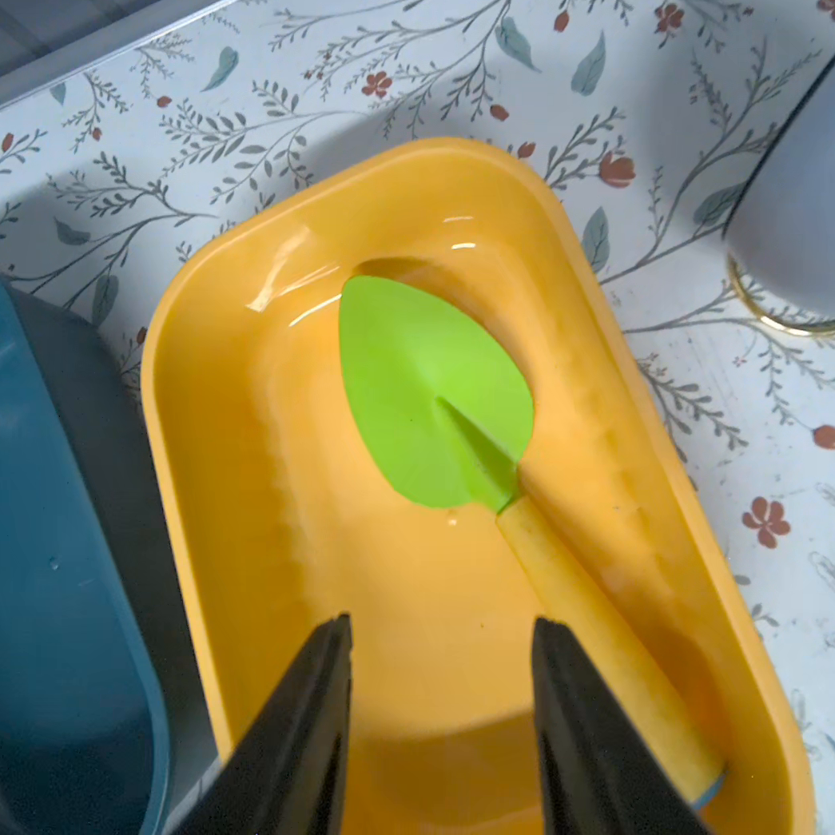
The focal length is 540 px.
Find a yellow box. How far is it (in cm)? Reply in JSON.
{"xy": [297, 540], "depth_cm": 23.6}
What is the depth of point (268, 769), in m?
0.064
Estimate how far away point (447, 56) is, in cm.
27.3
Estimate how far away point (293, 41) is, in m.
0.293
